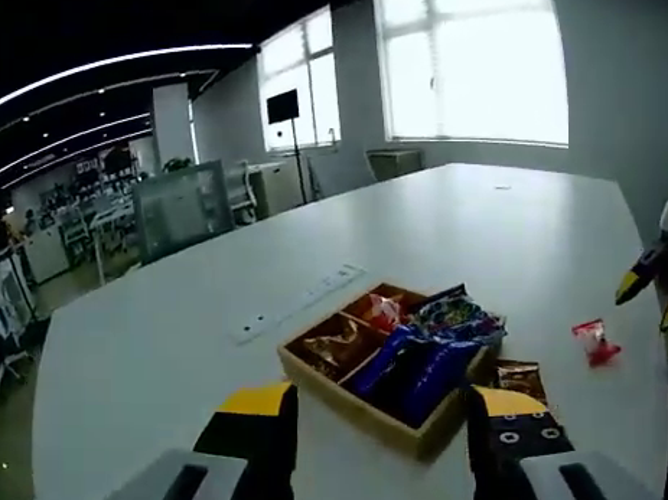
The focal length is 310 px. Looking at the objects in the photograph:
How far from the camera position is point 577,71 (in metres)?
1.32

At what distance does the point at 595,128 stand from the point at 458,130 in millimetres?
1183

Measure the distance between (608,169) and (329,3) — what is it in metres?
3.27

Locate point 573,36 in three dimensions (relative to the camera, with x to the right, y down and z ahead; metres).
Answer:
(1.614, -1.548, 1.218)

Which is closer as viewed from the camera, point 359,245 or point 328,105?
point 359,245

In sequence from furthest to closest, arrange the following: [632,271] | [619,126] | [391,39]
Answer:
[391,39]
[619,126]
[632,271]

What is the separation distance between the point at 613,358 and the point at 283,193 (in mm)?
3391

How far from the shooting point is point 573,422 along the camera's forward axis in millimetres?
198

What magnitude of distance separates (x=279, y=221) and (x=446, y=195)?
640 millimetres

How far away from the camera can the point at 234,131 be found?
4868 millimetres

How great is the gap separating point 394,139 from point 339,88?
0.91 m

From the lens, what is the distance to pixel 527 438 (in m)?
0.05

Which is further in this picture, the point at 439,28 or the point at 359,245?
the point at 439,28

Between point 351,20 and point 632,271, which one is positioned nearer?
point 632,271

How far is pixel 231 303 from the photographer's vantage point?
0.56 m

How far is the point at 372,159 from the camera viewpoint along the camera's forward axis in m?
2.60

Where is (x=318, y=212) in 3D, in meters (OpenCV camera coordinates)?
(-0.058, -0.134, 1.089)

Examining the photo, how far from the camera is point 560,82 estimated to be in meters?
1.50

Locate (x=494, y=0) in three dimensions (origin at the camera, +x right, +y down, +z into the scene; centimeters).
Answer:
(118.4, -203.1, 154.9)

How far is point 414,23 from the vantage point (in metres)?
2.14

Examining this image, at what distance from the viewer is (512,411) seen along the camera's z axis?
2.67 inches

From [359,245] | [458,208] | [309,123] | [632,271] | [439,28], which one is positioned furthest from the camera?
[309,123]

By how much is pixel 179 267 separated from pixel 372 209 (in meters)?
0.65
